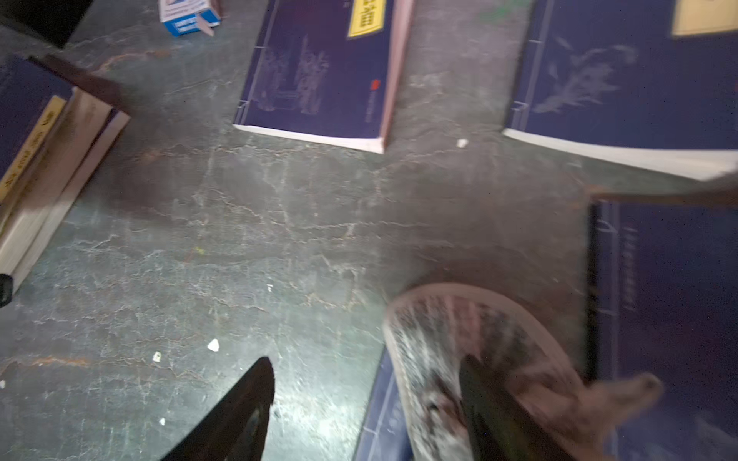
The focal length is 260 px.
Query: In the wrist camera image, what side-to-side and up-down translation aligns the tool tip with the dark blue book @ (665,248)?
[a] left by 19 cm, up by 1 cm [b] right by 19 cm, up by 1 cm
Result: [b]
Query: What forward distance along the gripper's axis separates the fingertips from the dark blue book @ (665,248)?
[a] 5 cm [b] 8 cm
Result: [b]
